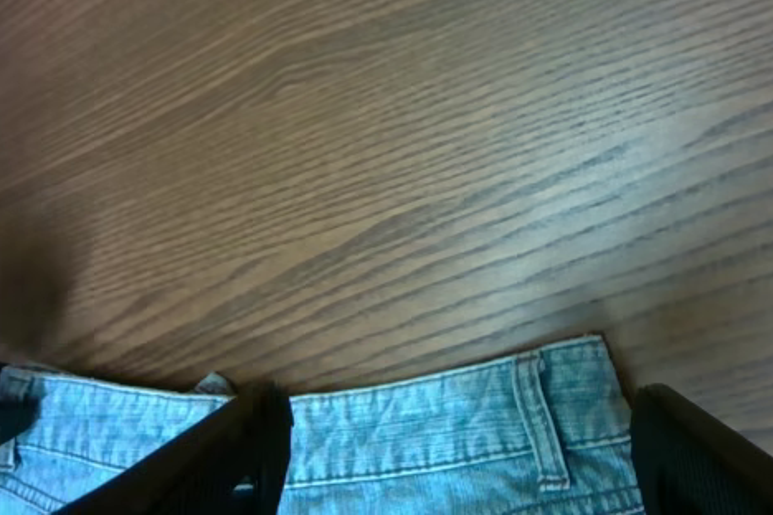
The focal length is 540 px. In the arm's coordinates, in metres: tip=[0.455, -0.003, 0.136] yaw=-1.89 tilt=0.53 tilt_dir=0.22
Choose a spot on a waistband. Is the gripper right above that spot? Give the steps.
Waistband: pixel (524, 405)
Spot straight below the gripper: (556, 303)
Offset right in the picture ≈ -0.012 m
Offset up in the picture ≈ -0.042 m
Picture right, in the arm's axes = (cos(yaw), sin(yaw)) = (cos(-1.89), sin(-1.89)) = (-0.314, -0.949)
Picture up, in the arm's axes = (-sin(yaw), cos(yaw)) = (0.949, -0.314)
Move = offset right × picture right + offset up × picture up = -0.012 × (-0.314, -0.949) + (-0.042) × (0.949, -0.314) = (-0.036, 0.025) m
Target = tip + move = (0.455, -0.003) + (-0.036, 0.025) = (0.419, 0.022) m
Length of the move = √((-0.036)² + 0.025²) = 0.044 m
Lined up (within 0.02 m)? 0.044 ≥ 0.02, so no
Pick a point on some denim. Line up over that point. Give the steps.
Denim: pixel (491, 438)
Spot straight below the gripper: (556, 303)
Offset right in the picture ≈ -0.026 m
Offset up in the picture ≈ -0.057 m
Picture right, in the arm's axes = (cos(yaw), sin(yaw)) = (cos(-1.89), sin(-1.89)) = (-0.314, -0.949)
Picture up, in the arm's axes = (-sin(yaw), cos(yaw)) = (0.949, -0.314)
Move = offset right × picture right + offset up × picture up = -0.026 × (-0.314, -0.949) + (-0.057) × (0.949, -0.314) = (-0.046, 0.043) m
Target = tip + move = (0.455, -0.003) + (-0.046, 0.043) = (0.409, 0.040) m
Length of the move = √((-0.046)² + 0.043²) = 0.063 m
Already lined up (within 0.02 m)? 0.063 ≥ 0.02, so no
